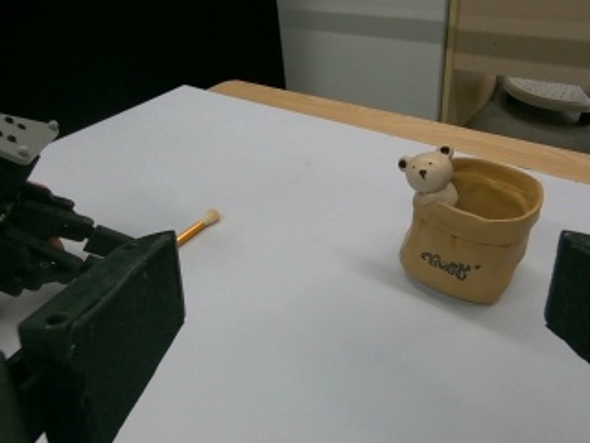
Any idea how far the tan pot at (474, 233) is from the surface at (448, 115)?
a. 146.8 centimeters b. 308.4 centimeters c. 1361.1 centimeters d. 647.9 centimeters
a
I want to know how far the tan pot at (474, 233) is from the camera.
a. 13.9 centimeters b. 37.6 centimeters c. 22.8 centimeters
c
closer to camera: the surface at (378, 318) or the surface at (308, 98)?
a. the surface at (308, 98) b. the surface at (378, 318)
b
